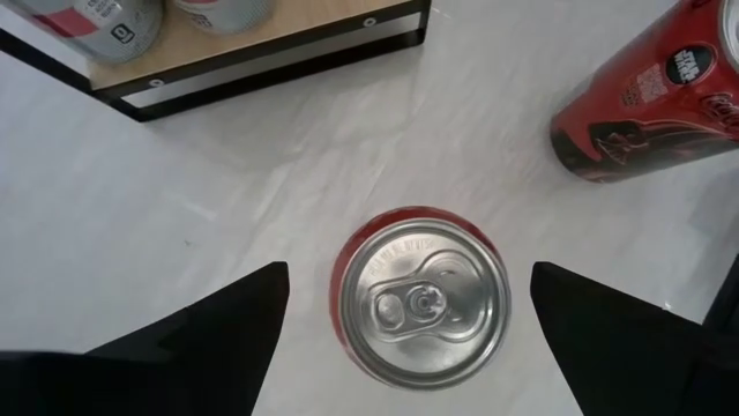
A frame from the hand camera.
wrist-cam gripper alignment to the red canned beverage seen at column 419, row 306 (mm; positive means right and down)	4, 12
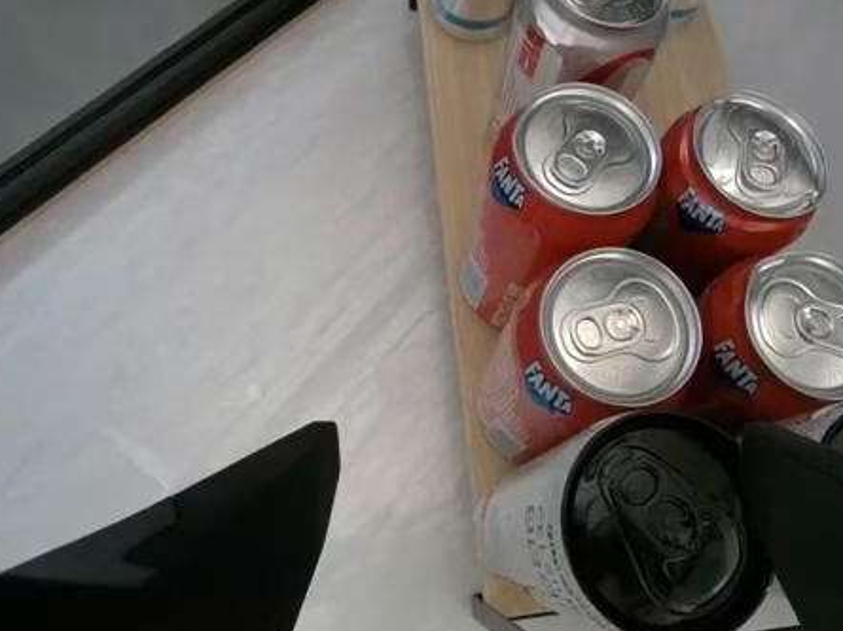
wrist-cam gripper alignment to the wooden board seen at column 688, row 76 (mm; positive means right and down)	125, -80
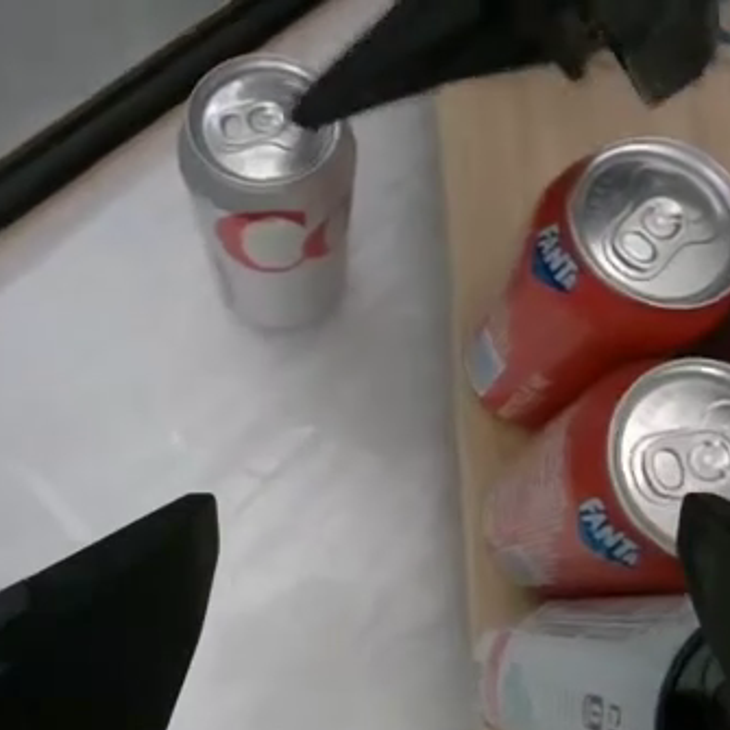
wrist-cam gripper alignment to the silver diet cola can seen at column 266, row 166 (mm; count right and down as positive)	-48, -48
